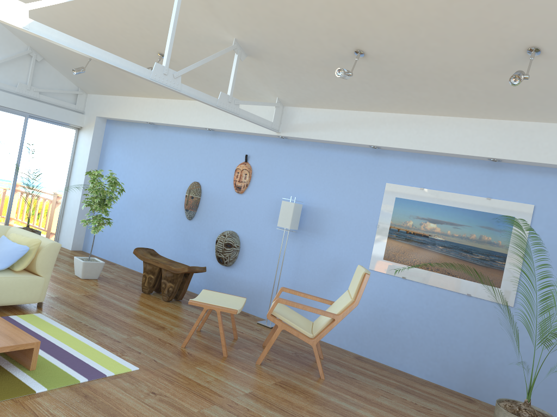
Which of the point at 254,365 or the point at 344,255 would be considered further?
the point at 344,255

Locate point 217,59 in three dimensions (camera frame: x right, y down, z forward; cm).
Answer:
(-68, -165, 534)

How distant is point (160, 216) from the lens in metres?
6.99

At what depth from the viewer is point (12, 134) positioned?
7.08 meters

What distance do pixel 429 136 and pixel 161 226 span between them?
4006 millimetres

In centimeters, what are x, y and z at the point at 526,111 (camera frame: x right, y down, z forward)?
(212, -83, 413)

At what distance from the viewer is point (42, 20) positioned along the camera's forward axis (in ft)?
20.1

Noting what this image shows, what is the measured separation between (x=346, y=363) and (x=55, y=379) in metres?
2.67

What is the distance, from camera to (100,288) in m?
5.78

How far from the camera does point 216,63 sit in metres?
5.42

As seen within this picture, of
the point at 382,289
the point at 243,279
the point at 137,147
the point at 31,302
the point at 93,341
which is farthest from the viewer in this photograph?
the point at 137,147

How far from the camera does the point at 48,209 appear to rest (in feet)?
25.6

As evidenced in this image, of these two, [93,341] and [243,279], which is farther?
[243,279]

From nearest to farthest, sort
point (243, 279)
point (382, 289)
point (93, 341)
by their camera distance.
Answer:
point (93, 341) → point (382, 289) → point (243, 279)

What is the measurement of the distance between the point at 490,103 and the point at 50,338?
418 centimetres

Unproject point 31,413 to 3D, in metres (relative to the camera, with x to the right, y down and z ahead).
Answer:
(-1.40, 1.16, 2.72)

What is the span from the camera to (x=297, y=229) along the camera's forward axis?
568 cm

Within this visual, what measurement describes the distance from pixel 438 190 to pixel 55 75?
6.02 metres

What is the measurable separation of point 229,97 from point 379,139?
1607 millimetres

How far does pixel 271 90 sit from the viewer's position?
18.0 feet

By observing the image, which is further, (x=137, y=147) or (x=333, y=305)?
(x=137, y=147)

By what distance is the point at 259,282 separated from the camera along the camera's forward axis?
5.91m

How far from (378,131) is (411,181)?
618mm
